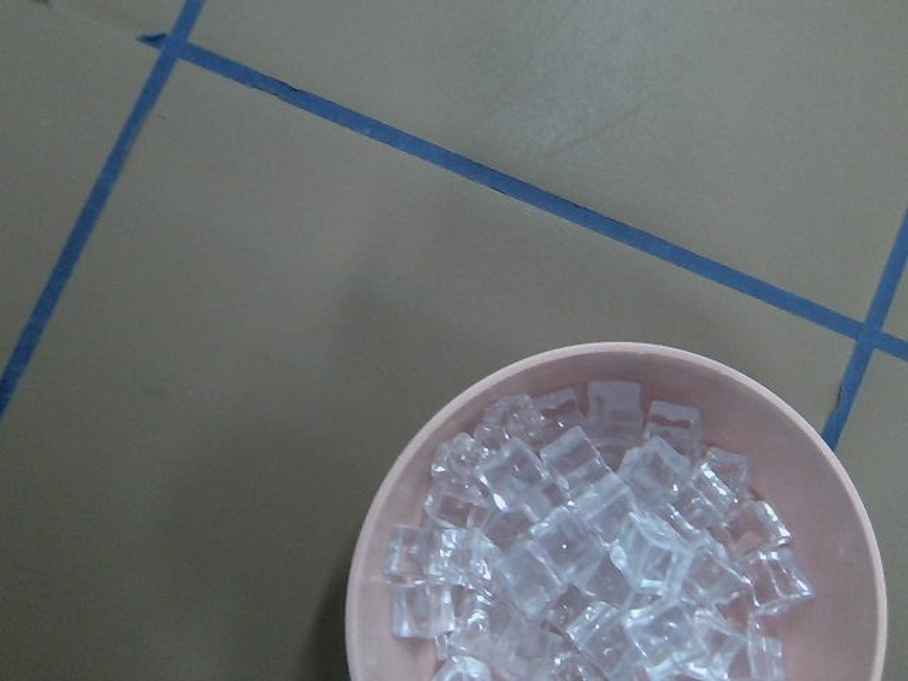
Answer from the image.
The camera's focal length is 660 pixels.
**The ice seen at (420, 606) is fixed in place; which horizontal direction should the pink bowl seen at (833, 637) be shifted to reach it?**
left

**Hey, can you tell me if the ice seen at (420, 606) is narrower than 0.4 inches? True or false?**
False

